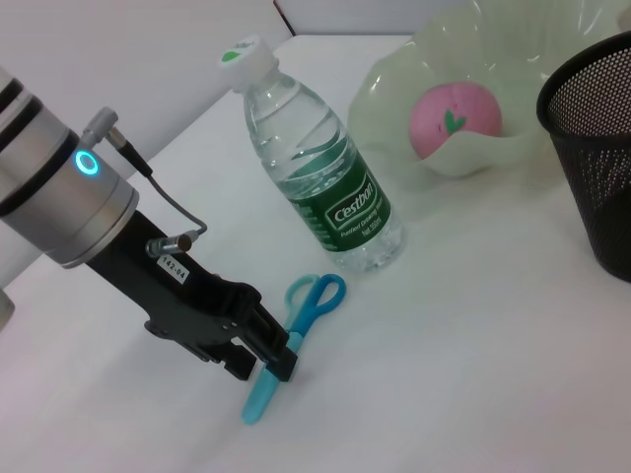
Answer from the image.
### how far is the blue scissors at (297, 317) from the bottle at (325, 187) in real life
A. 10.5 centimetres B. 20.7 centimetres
A

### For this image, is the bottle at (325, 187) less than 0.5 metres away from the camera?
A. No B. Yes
B

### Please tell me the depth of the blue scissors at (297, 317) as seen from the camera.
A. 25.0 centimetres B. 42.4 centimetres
B

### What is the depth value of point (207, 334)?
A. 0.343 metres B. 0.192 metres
A

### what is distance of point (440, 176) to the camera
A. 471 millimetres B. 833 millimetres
A

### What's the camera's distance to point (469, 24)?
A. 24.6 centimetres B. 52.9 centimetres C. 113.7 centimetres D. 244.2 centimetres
B

